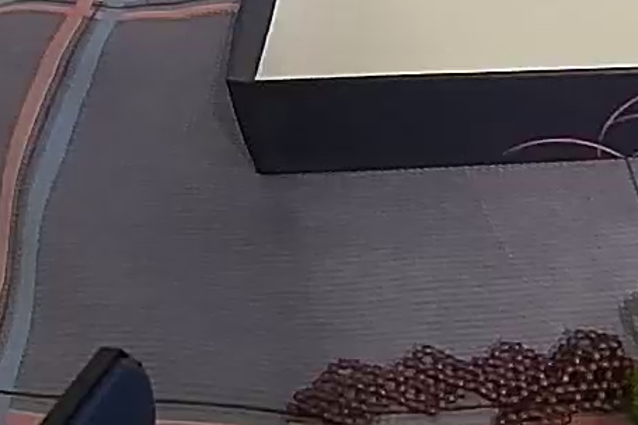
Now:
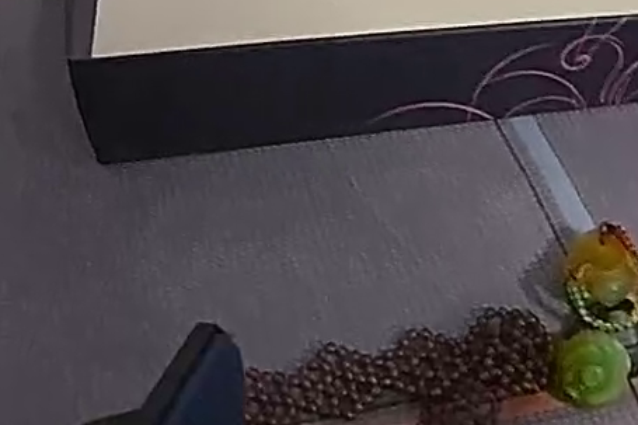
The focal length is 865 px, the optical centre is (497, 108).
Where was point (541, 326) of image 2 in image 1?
[623, 351]
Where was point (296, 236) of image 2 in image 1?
[420, 249]
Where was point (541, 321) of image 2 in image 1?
[625, 347]
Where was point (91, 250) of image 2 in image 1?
[238, 245]
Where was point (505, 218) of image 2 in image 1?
[618, 249]
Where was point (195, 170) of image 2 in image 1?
[341, 185]
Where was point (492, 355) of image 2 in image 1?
[571, 373]
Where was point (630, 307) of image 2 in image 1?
out of view
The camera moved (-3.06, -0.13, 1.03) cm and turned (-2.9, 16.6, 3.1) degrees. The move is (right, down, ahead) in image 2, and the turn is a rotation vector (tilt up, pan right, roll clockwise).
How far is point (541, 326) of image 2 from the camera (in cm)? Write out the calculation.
Match in image 1: (623, 351)
Lens distortion: too large to triangulate
Depth ≈ 16.5 cm
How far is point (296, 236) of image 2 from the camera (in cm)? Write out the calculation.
Match in image 1: (420, 249)
Lens distortion: small
Corrected for the turn = (420, 249) rotated by (2.9, -16.6, -3.1) degrees = (162, 224)
Shift in x = 162 - 296 = -134 px
Pixels from centre = 162 - 497 = -335 px
Depth = (focal length · move right - pixels from centre · move ahead) / shift = (865 · (-3.06) - (-335) · 1.03) / (-134) = (-2646.9 - (-345.05)) / (-134) = -2301.85 / (-134) = 17.2 cm
